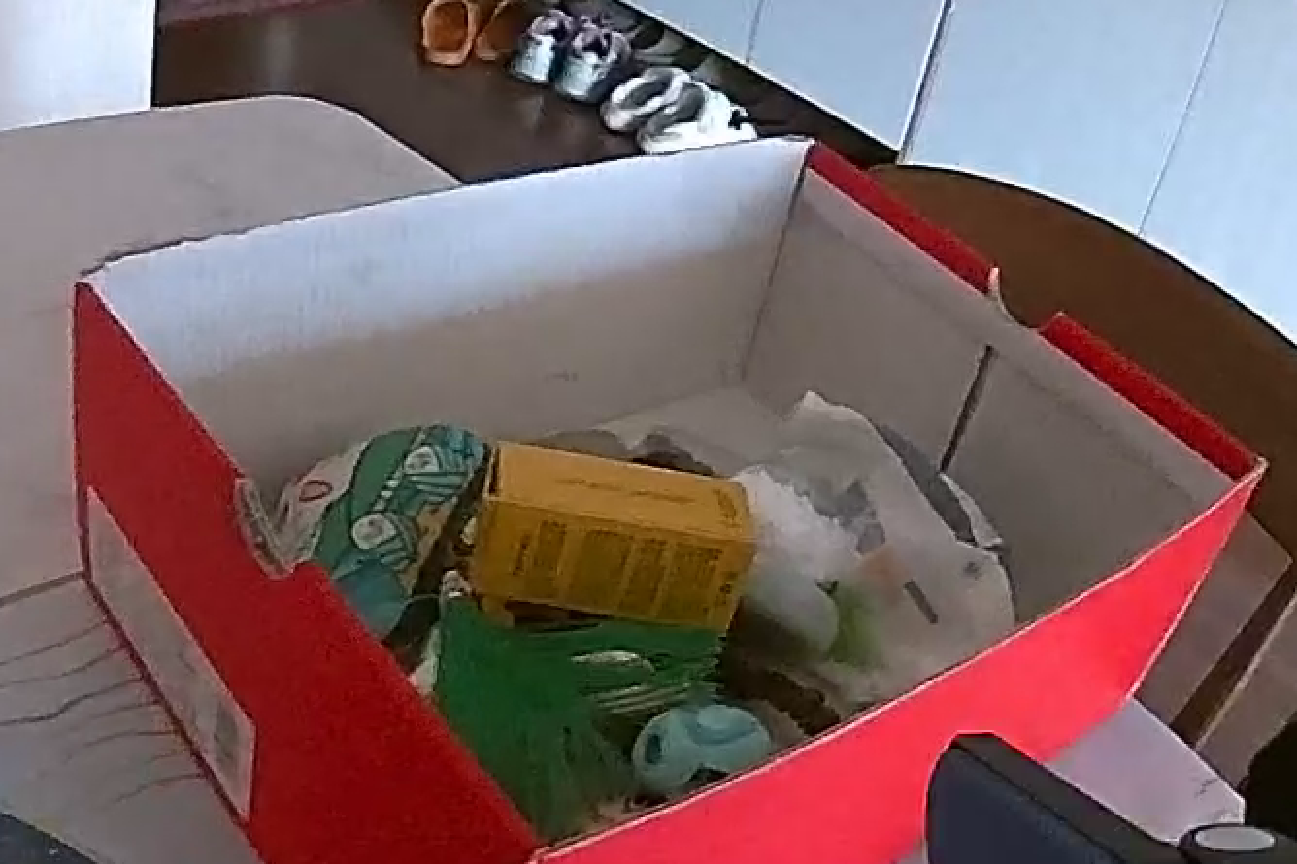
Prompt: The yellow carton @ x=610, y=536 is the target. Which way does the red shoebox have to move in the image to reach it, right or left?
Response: Right.

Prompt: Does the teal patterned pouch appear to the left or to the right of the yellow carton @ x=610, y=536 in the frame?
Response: Left.

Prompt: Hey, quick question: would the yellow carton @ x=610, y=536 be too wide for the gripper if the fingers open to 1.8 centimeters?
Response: Yes.

